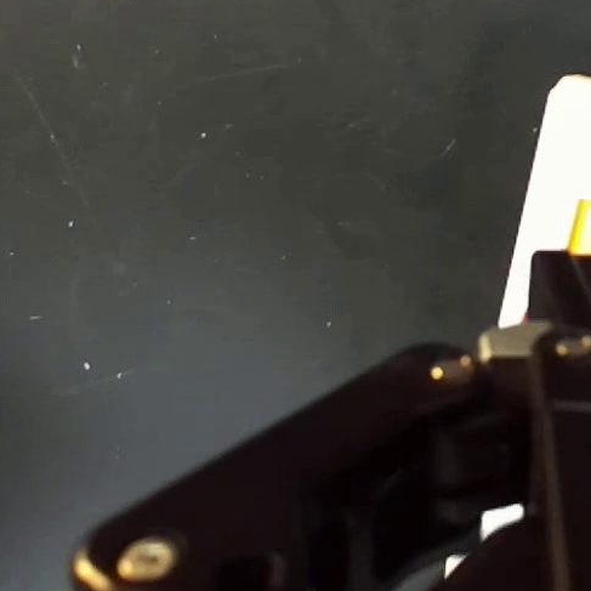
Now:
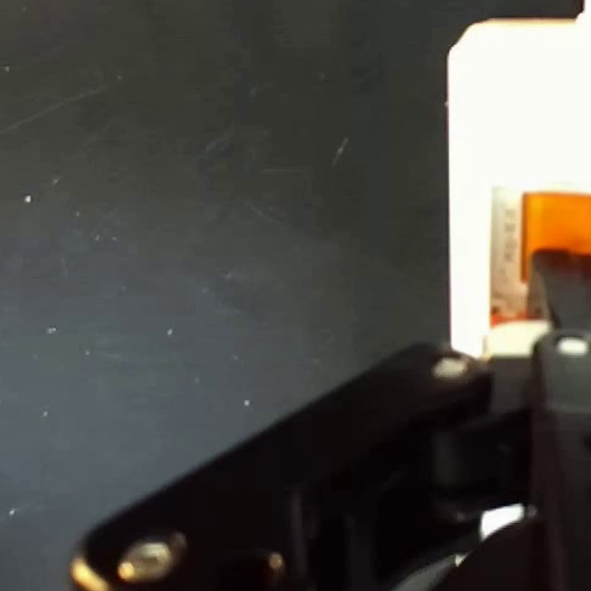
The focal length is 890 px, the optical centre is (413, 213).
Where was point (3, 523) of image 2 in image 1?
[109, 383]
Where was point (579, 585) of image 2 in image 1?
on the gripper
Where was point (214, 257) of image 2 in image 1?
[333, 207]
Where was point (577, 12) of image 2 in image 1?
out of view
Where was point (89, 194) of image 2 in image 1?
[250, 141]
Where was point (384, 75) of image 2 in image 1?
[493, 100]
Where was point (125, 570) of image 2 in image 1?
on the gripper
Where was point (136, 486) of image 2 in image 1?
[224, 372]
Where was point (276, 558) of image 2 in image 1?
on the gripper
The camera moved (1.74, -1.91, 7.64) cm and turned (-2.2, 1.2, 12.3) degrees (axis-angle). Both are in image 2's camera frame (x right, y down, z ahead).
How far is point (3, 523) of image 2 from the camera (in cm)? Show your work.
In image 1: (109, 383)
Lens distortion: small
Corrected for the turn = (109, 383) rotated by (2.2, -1.2, -12.3) degrees = (130, 412)
Shift in x = 130 − 3 = 127 px
Pixels from centre = 130 − 413 = -283 px
Depth = (focal length × move right − pixels from centre × move ahead) / shift = (890 × 1.74 − (-283) × 7.64) / 127 = (1548.6 − (-2162.12)) / 127 = 3710.72 / 127 = 29.2 cm
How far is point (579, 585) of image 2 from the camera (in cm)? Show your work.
In image 1: it moves with the camera, so can't triangulate
Estimated depth ≈ 7.4 cm
